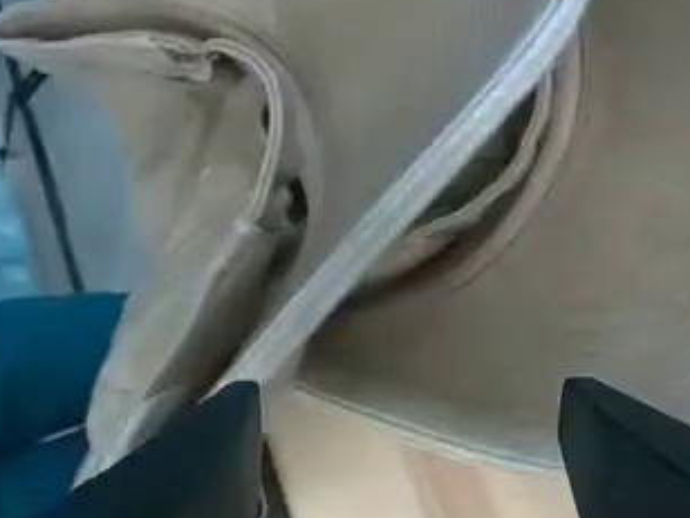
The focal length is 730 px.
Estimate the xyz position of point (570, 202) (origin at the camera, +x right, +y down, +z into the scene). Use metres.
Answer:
(0.055, -0.014, 0.179)

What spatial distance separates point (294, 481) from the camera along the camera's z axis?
271mm

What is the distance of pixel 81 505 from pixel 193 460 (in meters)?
0.01

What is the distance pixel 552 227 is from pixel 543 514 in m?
0.08

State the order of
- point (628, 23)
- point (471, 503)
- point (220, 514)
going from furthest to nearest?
1. point (471, 503)
2. point (628, 23)
3. point (220, 514)

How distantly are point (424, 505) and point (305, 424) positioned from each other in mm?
56

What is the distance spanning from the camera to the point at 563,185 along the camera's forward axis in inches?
7.10

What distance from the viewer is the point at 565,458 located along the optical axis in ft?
0.34

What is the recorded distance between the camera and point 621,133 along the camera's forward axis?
6.70 inches

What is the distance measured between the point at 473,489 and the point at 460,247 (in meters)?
0.07

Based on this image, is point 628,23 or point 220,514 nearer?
point 220,514

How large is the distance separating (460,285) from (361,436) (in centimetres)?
8.0

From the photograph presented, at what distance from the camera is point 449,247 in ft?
0.64

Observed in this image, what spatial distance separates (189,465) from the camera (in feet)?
0.25

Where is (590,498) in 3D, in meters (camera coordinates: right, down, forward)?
(0.032, 0.032, 0.094)

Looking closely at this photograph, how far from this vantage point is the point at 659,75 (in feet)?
0.54

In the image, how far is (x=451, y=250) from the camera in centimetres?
19.6

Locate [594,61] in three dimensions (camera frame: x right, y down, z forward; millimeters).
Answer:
(59, -46, 174)

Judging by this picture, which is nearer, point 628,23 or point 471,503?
point 628,23

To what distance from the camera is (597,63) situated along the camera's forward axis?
17.3cm

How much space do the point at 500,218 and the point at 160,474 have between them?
5.20 inches

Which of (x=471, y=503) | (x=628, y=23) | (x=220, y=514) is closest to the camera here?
(x=220, y=514)
